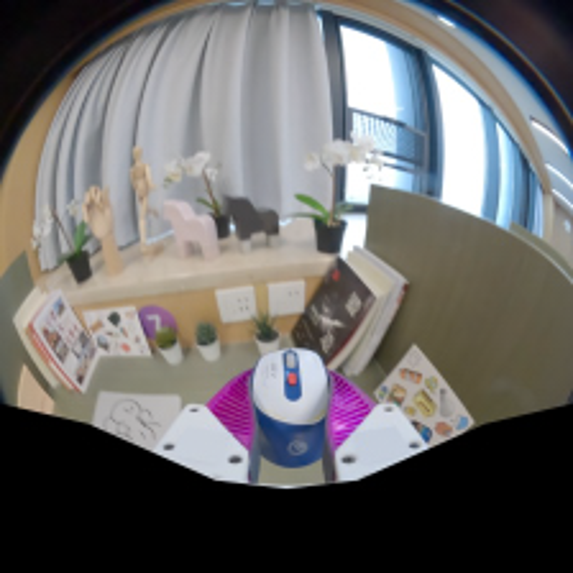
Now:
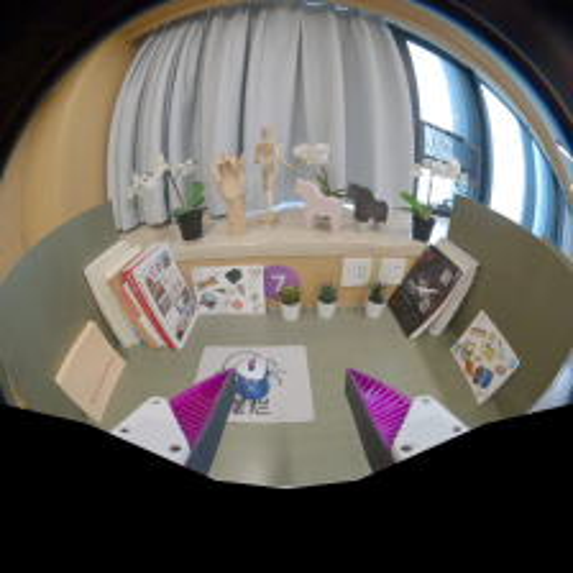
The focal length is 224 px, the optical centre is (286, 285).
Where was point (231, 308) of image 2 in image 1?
[122, 350]
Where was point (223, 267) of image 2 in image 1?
[104, 310]
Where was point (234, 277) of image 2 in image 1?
[115, 320]
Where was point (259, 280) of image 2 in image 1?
[136, 322]
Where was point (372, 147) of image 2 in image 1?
[276, 145]
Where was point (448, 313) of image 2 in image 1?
[366, 349]
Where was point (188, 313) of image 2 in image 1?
[86, 357]
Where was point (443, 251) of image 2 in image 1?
[352, 267]
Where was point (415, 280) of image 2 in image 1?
[318, 306]
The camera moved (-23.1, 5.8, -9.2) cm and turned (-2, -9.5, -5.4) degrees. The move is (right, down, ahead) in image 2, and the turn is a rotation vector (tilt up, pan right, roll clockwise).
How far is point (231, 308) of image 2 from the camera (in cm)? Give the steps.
Same point in image 1: (122, 350)
Lens distortion: too large to triangulate
Depth ~ 65.5 cm
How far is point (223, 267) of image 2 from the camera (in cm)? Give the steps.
Same point in image 1: (104, 310)
Lens distortion: too large to triangulate
Depth ~ 60.5 cm
